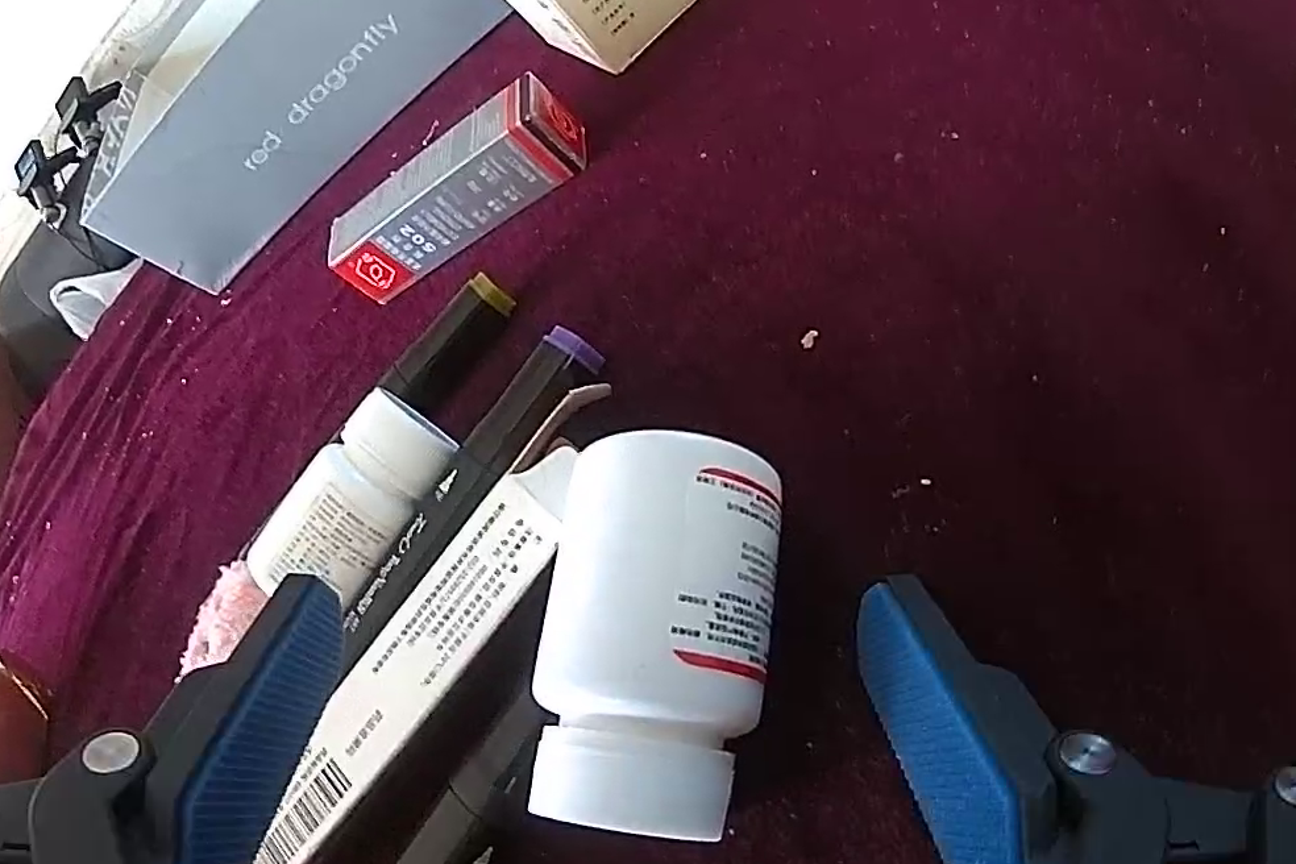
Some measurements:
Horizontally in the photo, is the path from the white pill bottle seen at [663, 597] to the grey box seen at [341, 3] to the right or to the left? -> left
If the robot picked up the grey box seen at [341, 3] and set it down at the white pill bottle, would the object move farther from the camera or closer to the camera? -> closer
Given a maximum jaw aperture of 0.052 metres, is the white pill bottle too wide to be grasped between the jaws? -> No
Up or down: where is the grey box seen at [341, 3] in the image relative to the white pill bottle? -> up
